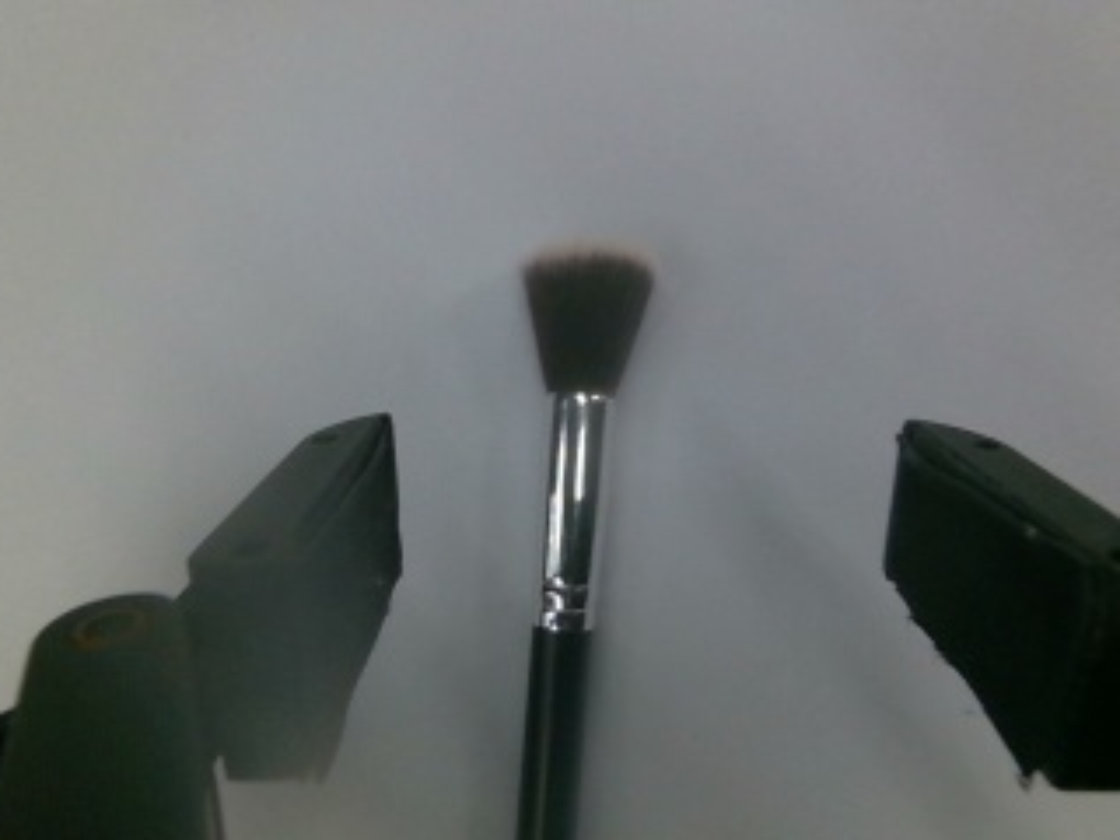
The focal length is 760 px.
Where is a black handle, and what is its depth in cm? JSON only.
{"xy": [558, 649], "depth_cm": 14.5}
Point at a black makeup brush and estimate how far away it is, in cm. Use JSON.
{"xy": [586, 285], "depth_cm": 14.4}
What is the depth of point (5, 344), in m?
0.17
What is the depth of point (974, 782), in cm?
14.8
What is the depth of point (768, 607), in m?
0.15
